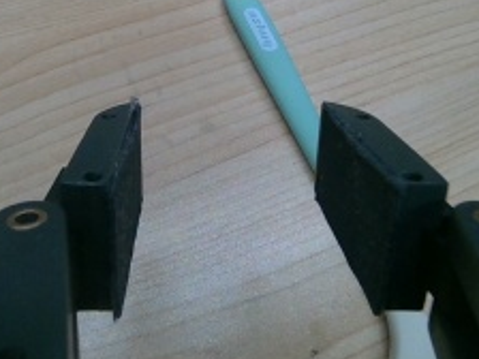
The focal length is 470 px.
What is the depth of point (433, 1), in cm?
21.1
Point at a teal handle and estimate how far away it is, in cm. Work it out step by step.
Location: (253, 22)
Opposite edges: (264, 79), (294, 64)
Apparent size = √((294 - 264)² + (79 - 64)²) = 34 px
Actual size ≈ 1.4 cm
Depth = focal length × actual size / apparent size = 470 × 1.4 / 34 = 19.4 cm
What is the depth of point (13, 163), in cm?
16.6
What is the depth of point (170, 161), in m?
0.17
